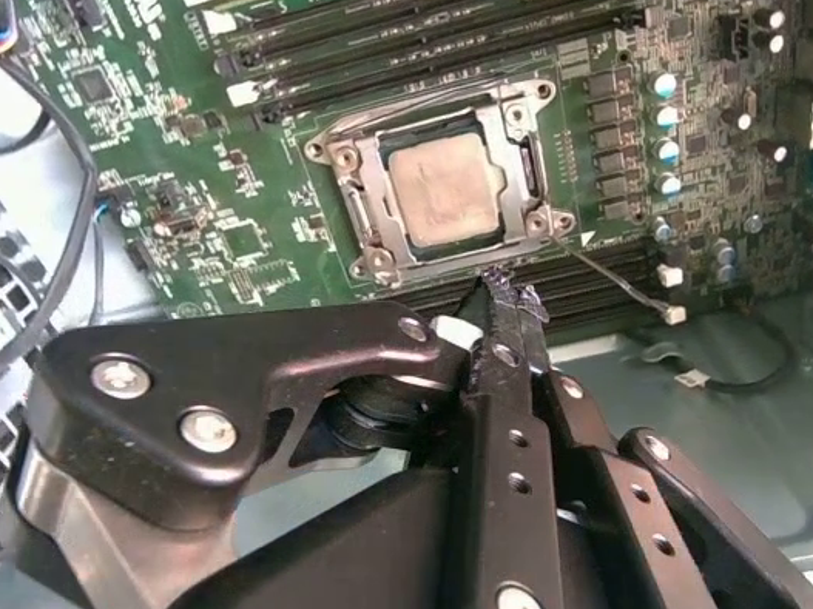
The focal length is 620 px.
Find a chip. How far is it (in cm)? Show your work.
Location: (448, 187)
Endpoints: (398, 203), (504, 175)
Size in pixels = √((504 - 398)² + (203 - 175)²) = 110 px
Physical size ≈ 4.5 cm
Distance = focal length · physical size / size in pixels = 620 · 4.5 / 110 = 25.4 cm
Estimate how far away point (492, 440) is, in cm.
8.8
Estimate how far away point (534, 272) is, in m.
0.280
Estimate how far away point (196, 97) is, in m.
0.236
